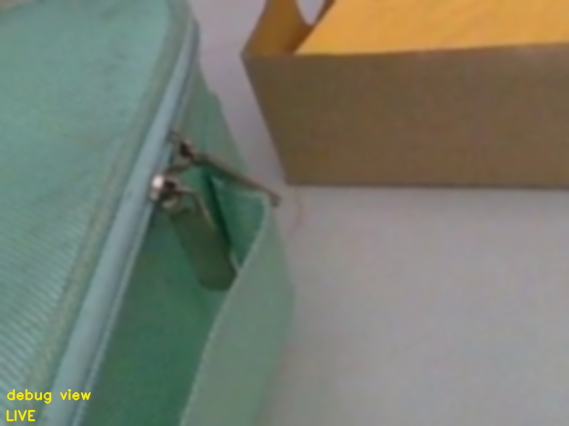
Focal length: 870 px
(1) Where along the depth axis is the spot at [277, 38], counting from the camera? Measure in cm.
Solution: 31.3
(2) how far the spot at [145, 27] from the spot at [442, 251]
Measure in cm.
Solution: 11.6
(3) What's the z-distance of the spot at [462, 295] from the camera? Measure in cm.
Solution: 26.3
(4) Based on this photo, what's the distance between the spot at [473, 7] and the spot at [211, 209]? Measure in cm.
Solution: 15.5
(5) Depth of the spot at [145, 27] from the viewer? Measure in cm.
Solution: 24.6
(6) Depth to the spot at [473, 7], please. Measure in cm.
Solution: 32.6
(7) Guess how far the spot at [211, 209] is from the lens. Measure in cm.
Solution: 22.7
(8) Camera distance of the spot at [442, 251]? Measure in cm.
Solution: 27.8
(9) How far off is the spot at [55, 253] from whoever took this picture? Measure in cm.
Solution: 18.8
